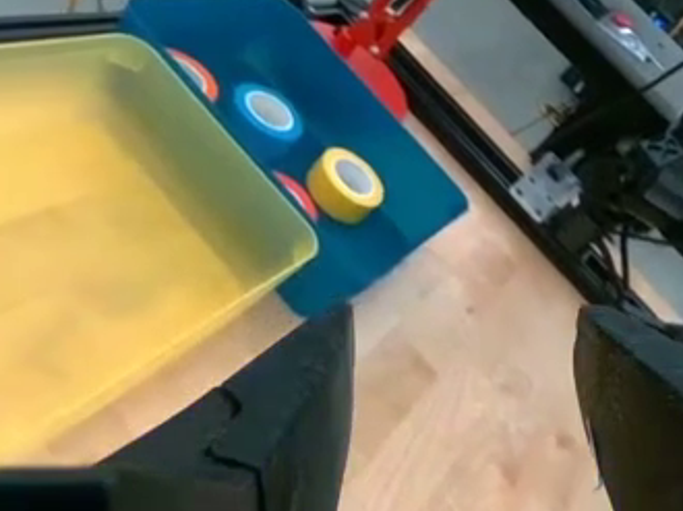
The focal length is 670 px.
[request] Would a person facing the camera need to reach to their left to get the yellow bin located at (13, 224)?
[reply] no
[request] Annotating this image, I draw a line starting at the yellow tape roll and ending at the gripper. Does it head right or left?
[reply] right
